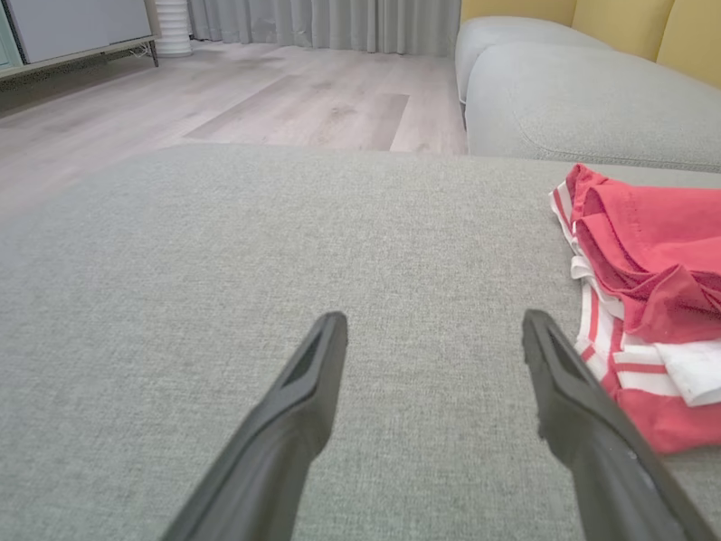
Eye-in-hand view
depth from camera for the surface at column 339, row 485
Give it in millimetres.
154mm.
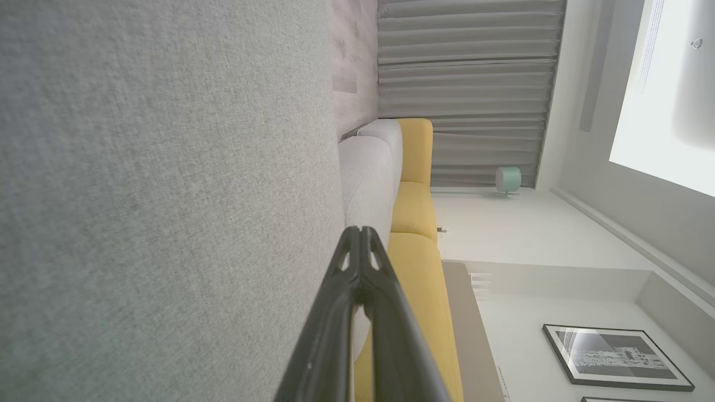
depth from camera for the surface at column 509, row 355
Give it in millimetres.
1554mm.
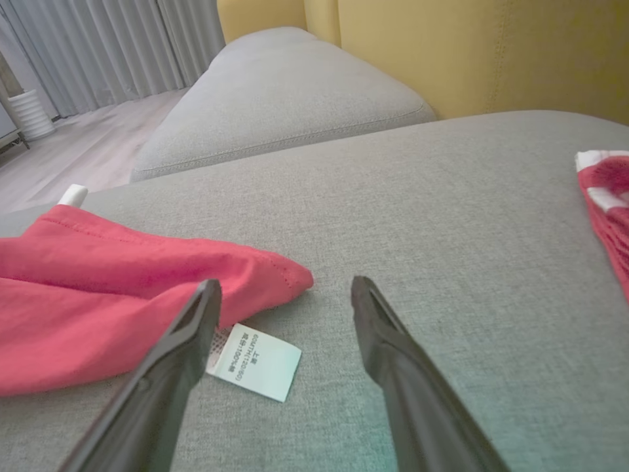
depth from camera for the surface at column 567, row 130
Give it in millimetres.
323mm.
